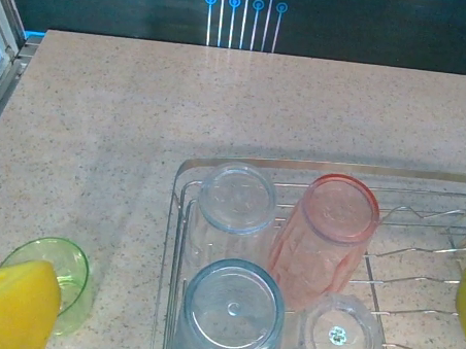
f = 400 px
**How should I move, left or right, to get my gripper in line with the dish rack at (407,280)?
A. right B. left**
A. right

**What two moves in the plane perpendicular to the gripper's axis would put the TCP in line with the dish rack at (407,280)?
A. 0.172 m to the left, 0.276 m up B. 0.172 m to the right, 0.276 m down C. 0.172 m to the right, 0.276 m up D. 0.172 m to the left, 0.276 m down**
B. 0.172 m to the right, 0.276 m down

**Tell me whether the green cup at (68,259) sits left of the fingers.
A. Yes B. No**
A. Yes

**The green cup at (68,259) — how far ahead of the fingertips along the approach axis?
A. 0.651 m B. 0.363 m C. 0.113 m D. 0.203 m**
D. 0.203 m

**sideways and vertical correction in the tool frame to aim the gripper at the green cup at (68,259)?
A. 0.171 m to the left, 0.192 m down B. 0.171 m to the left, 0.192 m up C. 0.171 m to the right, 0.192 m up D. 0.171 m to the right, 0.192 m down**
A. 0.171 m to the left, 0.192 m down

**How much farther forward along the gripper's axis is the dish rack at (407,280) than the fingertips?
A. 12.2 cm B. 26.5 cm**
B. 26.5 cm

